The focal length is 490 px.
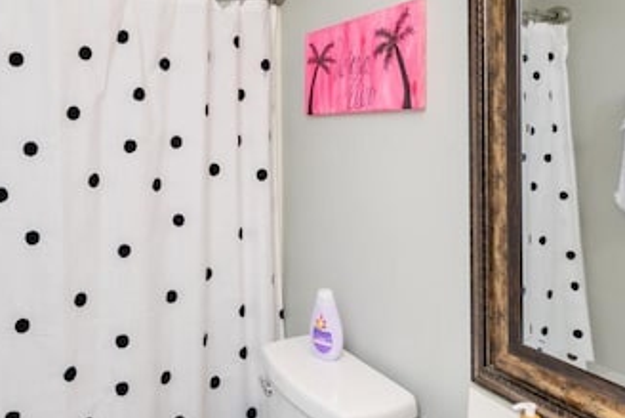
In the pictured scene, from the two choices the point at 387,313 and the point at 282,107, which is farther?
the point at 282,107

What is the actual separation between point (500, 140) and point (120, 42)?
104 centimetres

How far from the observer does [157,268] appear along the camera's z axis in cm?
150

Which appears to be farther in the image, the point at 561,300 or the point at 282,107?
the point at 282,107

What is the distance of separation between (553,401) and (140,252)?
105cm

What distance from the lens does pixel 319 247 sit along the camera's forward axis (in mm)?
1536

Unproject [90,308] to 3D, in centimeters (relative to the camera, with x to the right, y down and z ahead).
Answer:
(-66, 29, 140)

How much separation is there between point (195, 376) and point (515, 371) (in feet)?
3.17

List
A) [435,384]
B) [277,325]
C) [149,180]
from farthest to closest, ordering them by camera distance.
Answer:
1. [277,325]
2. [149,180]
3. [435,384]

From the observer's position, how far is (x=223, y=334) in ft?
5.45

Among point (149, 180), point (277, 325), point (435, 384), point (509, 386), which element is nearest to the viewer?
point (509, 386)

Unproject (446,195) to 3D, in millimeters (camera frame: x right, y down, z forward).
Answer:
(271, -38, 1110)

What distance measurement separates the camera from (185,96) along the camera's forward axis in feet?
4.77

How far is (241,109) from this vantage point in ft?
5.17

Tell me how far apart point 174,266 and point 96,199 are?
324 millimetres

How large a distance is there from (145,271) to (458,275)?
0.87 meters

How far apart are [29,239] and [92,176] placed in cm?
24

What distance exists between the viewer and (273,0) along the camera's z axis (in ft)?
5.14

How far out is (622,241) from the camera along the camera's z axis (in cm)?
87

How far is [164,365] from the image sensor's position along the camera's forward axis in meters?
1.55

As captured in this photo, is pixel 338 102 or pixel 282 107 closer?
pixel 338 102

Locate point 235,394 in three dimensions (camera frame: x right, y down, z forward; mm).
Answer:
(-273, 592, 1708)

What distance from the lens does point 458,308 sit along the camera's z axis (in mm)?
1126
